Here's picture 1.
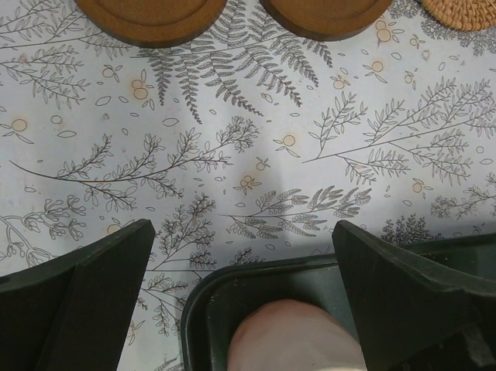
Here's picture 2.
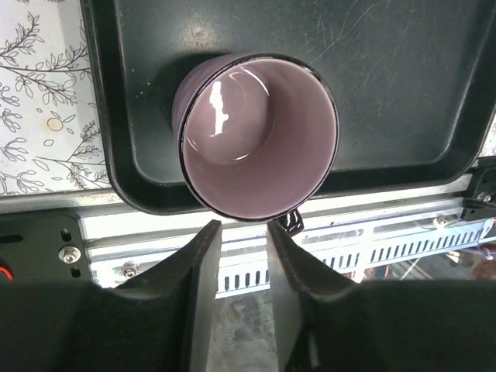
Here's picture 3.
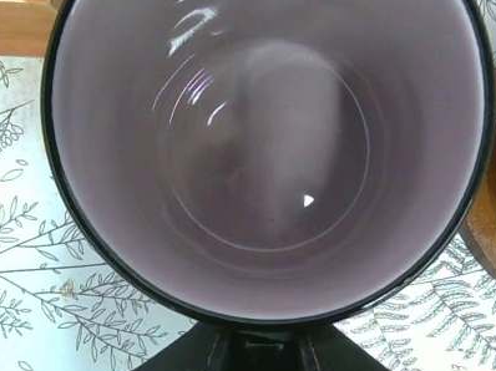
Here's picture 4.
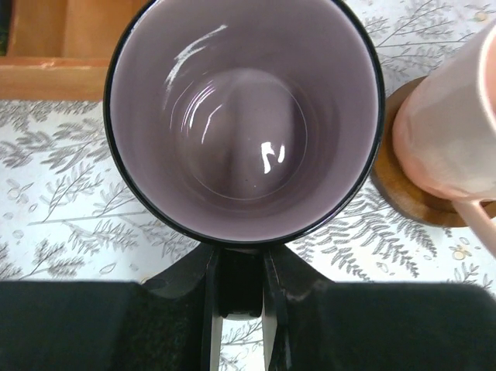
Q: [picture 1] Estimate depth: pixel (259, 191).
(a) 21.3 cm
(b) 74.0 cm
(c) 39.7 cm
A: (a) 21.3 cm
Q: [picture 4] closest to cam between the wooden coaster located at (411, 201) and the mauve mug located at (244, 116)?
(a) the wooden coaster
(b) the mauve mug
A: (b) the mauve mug
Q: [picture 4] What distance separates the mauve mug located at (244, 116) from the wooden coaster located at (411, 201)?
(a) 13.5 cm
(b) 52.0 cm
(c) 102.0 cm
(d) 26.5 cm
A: (a) 13.5 cm
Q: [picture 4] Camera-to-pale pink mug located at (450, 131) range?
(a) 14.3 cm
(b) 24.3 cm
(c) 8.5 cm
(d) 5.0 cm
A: (a) 14.3 cm
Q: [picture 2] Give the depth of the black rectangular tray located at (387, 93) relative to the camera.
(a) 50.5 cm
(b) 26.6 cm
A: (b) 26.6 cm
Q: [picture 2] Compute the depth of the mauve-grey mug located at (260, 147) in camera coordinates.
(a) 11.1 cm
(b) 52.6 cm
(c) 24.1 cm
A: (c) 24.1 cm
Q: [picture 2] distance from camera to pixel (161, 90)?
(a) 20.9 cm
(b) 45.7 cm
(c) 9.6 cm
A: (a) 20.9 cm
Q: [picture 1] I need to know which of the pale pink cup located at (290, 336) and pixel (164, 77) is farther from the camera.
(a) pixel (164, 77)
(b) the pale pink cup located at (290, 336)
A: (a) pixel (164, 77)
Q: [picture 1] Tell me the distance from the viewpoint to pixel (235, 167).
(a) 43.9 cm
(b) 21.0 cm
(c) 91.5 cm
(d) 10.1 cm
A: (b) 21.0 cm
